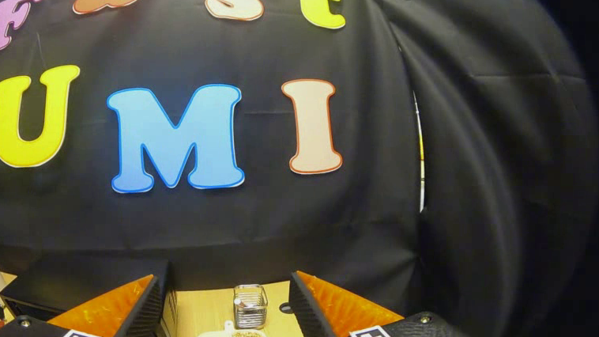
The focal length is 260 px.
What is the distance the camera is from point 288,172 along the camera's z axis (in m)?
0.704

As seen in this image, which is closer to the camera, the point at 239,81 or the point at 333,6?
the point at 239,81

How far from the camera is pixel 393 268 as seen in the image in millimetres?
852

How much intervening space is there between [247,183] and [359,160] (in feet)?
1.233

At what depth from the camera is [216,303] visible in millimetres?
567

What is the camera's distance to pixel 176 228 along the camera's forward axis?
0.581 meters

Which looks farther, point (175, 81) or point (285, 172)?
point (285, 172)

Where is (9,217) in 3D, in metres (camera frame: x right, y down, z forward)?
(-0.800, 0.165, 0.339)

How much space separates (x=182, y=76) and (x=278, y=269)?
68.3 cm

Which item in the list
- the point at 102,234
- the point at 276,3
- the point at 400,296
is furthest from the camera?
the point at 400,296

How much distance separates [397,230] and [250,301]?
593 millimetres

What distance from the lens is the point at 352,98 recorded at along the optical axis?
2.598 feet

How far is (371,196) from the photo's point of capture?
2.749 feet

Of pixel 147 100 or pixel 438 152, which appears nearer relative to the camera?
pixel 147 100

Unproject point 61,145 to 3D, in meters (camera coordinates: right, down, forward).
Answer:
(-0.594, -0.075, 0.429)

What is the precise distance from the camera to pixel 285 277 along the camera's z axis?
727 millimetres

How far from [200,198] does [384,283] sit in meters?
0.757

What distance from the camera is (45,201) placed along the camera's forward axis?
16.27 inches

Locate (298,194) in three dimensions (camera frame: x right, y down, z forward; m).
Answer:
(-0.002, 0.082, 0.720)

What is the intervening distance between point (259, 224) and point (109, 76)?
61.8 centimetres

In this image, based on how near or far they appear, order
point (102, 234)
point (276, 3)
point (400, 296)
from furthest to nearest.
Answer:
point (400, 296) > point (276, 3) > point (102, 234)

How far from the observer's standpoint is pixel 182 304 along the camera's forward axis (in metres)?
0.530

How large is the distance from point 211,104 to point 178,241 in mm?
419
